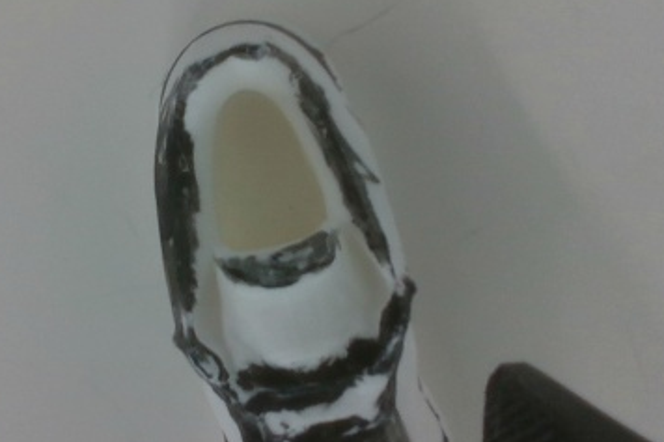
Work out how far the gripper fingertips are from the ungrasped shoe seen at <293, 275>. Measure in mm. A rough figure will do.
35 mm
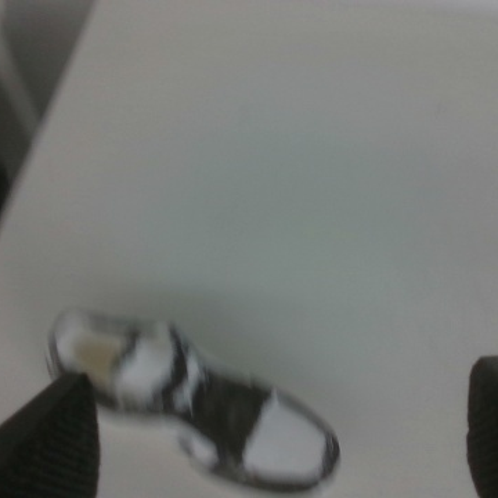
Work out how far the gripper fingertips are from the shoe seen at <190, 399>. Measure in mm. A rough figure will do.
186 mm
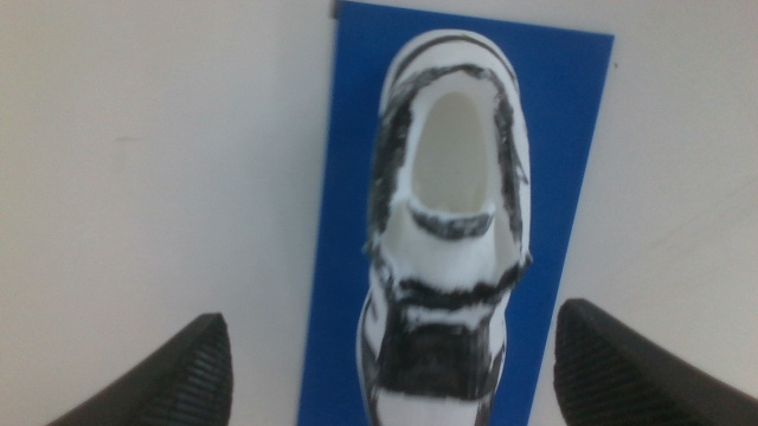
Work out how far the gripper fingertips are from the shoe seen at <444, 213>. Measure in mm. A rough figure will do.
40 mm
